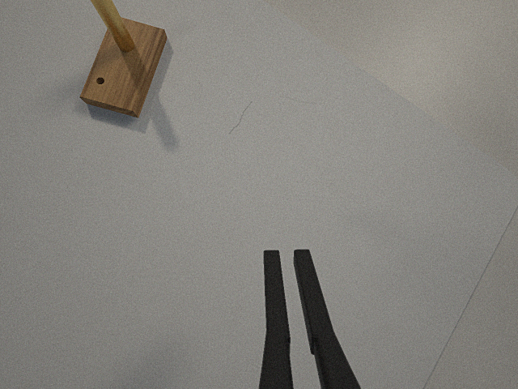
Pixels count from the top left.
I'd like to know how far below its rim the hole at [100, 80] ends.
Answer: 0.4 centimeters
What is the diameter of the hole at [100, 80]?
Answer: 0.5 centimeters
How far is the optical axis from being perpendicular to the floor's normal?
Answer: 80°
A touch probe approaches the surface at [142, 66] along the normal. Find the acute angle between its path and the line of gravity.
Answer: 0°
